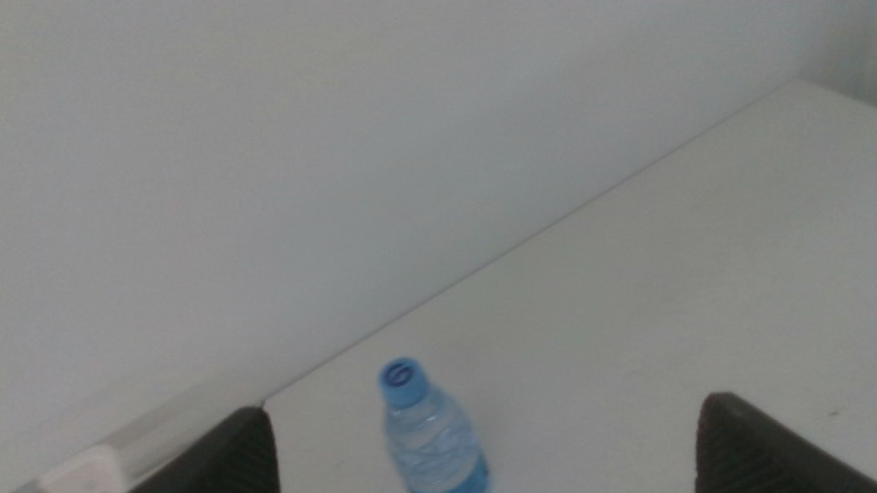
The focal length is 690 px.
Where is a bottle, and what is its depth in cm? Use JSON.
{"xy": [431, 455], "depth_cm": 48.6}
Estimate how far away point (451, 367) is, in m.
0.673
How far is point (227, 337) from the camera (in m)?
0.640
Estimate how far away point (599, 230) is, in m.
0.758
